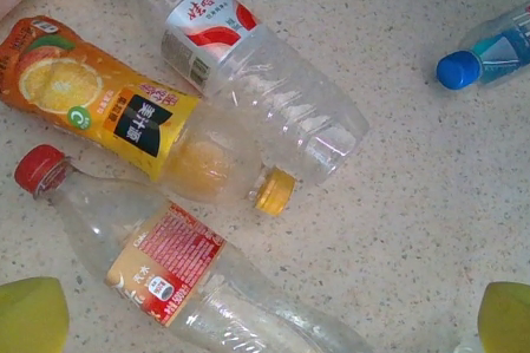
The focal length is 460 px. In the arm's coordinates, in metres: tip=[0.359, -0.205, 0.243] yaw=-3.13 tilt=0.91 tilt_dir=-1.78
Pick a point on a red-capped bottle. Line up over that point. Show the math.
Red-capped bottle: at (183, 279)
Going straight down, the gripper lands at: (184, 321)
Error right in the image ~ -0.003 m
Error up in the image ~ 0.021 m
Image right, in the arm's axes = (cos(yaw), sin(yaw)) = (cos(-3.13), sin(-3.13)) = (-1.000, -0.012)
Image up, in the arm's axes = (-sin(yaw), cos(yaw)) = (0.012, -1.000)
Move = error right * image right + error up * image up = -0.003 * (-1.000, -0.012) + 0.021 * (0.012, -1.000) = (0.003, -0.021) m
New position = tip + move = (0.359, -0.205) + (0.003, -0.021) = (0.362, -0.226) m
Length of the move = sqrt(0.003**2 + (-0.021)**2) = 0.021 m
Lined up to begin with (within 0.02 m)? 0.021 >= 0.02, so no
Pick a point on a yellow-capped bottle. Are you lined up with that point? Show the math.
Yellow-capped bottle: at (123, 119)
Going straight down, the gripper lands at: (184, 321)
Error right in the image ~ -0.046 m
Error up in the image ~ 0.114 m
Image right, in the arm's axes = (cos(yaw), sin(yaw)) = (cos(-3.13), sin(-3.13)) = (-1.000, -0.012)
Image up, in the arm's axes = (-sin(yaw), cos(yaw)) = (0.012, -1.000)
Move = error right * image right + error up * image up = -0.046 * (-1.000, -0.012) + 0.114 * (0.012, -1.000) = (0.047, -0.113) m
New position = tip + move = (0.359, -0.205) + (0.047, -0.113) = (0.406, -0.318) m
Length of the move = sqrt(0.047**2 + (-0.113)**2) = 0.122 m
Lined up (within 0.02 m)? 0.122 >= 0.02, so no
